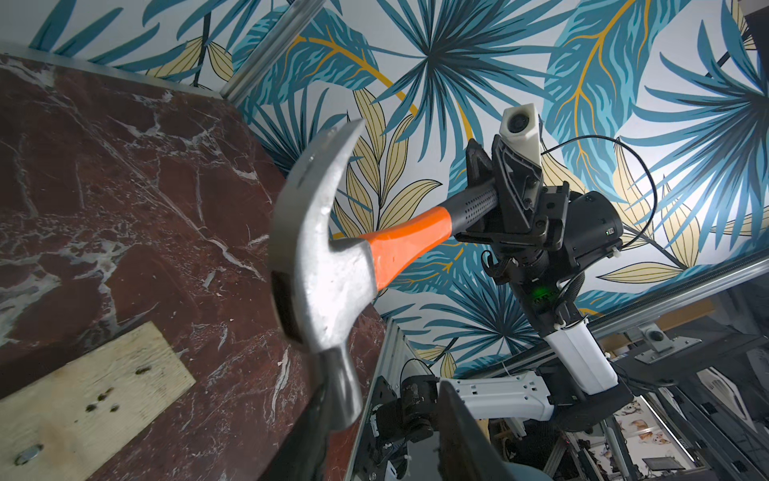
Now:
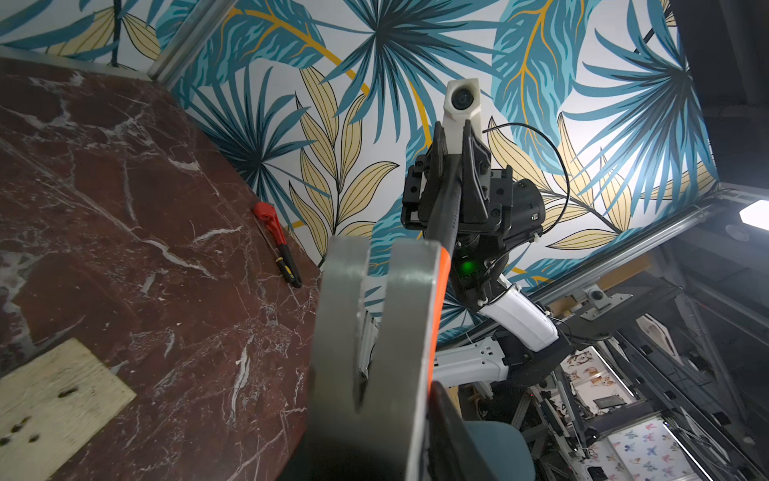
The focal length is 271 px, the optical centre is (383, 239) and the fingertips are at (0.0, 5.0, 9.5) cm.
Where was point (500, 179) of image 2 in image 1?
[554, 194]
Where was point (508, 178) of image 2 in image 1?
[563, 193]
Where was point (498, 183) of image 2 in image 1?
[550, 197]
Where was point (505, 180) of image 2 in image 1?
[559, 195]
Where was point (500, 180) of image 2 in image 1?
[554, 194]
